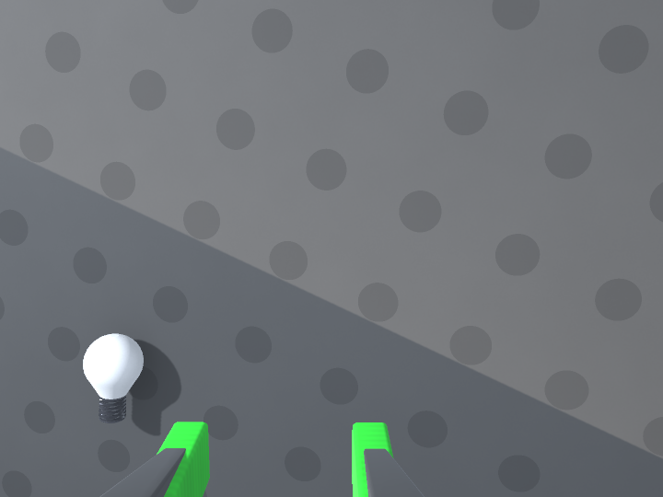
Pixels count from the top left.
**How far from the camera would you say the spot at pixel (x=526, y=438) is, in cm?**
24.4 cm

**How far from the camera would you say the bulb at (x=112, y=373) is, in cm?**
24.7 cm

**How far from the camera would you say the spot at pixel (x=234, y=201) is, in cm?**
25.0 cm

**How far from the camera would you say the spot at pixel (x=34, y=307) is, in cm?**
27.7 cm

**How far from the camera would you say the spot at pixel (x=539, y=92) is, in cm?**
22.0 cm

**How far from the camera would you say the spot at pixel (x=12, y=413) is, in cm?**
28.9 cm

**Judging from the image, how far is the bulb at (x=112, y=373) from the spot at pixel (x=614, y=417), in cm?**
21.1 cm

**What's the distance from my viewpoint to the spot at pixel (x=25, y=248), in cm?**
27.2 cm

